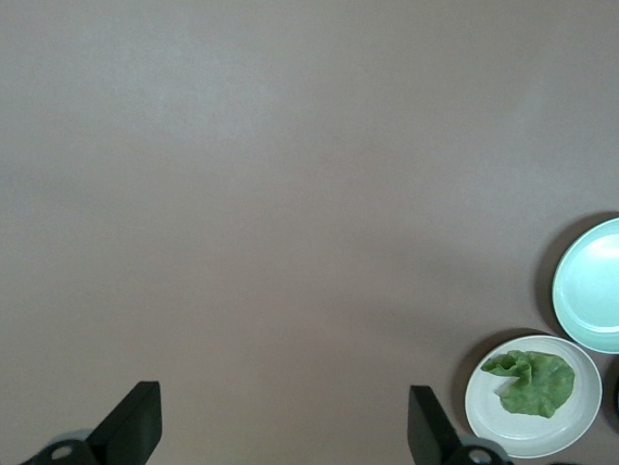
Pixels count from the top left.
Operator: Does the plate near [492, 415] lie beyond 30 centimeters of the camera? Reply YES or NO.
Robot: YES
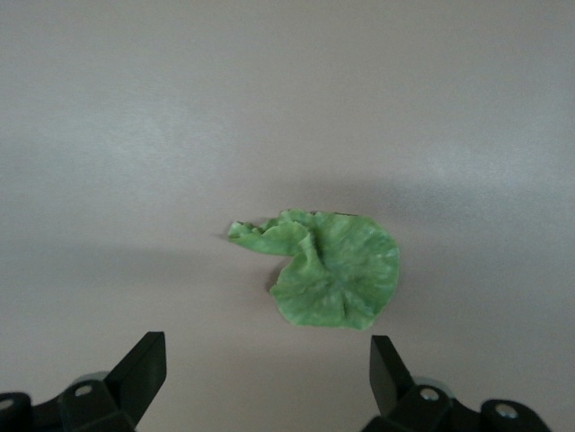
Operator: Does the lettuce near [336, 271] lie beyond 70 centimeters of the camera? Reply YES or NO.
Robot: NO
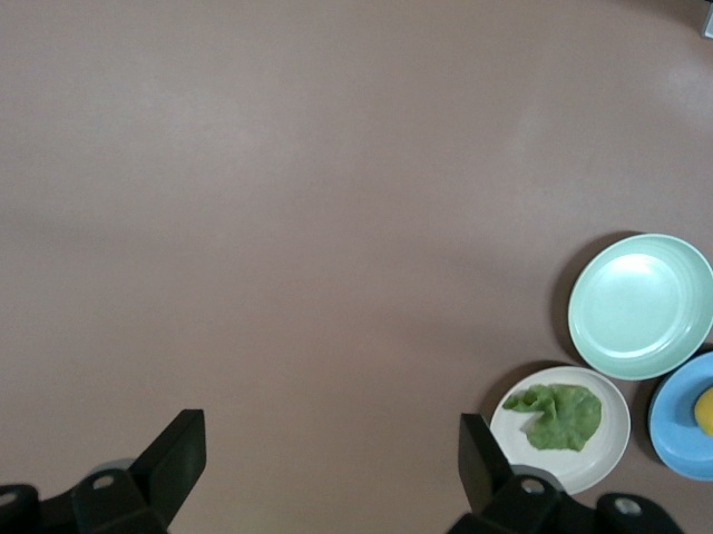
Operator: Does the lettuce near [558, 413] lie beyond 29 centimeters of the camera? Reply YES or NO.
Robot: YES
